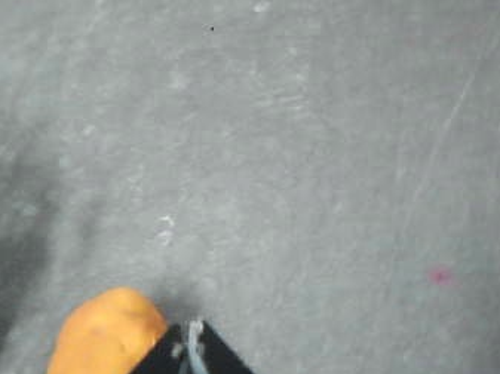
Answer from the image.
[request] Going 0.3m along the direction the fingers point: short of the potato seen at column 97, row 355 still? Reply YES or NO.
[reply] NO
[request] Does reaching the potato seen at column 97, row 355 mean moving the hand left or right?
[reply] For the potato seen at column 97, row 355, it's left.
